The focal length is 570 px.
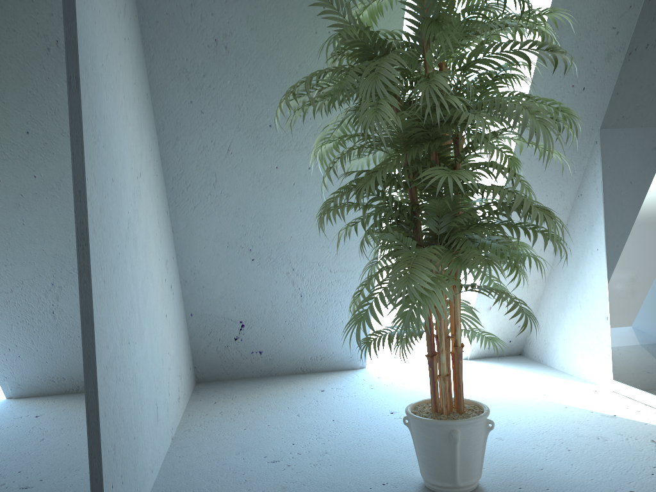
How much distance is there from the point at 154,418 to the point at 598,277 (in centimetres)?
232

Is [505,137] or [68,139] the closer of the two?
[68,139]

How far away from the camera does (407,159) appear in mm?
1776

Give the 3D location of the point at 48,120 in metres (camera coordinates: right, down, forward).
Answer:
(-0.61, -0.27, 1.24)

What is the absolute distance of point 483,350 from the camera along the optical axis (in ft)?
12.7

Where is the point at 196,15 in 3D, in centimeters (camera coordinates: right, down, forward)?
(-54, -95, 235)

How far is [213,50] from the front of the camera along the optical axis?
8.01 ft

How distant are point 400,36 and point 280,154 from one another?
0.93m

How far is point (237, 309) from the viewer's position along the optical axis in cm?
334

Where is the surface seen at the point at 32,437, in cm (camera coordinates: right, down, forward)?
(-55, 36, 106)

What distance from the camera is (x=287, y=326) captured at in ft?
11.4

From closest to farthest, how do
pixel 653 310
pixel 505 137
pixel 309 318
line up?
pixel 505 137
pixel 653 310
pixel 309 318

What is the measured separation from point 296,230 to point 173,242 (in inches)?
25.5

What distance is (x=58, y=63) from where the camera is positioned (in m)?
1.33

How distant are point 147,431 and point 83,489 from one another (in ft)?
2.30

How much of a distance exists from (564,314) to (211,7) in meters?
2.57

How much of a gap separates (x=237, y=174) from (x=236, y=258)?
525mm

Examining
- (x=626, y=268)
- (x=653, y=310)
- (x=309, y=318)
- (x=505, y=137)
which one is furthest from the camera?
(x=309, y=318)

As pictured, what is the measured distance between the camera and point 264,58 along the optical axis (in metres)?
2.49

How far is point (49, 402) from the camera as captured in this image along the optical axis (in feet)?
3.78

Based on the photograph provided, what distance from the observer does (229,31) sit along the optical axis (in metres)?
2.40

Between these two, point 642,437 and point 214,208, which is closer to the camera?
point 642,437

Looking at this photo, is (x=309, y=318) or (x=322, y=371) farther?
(x=322, y=371)
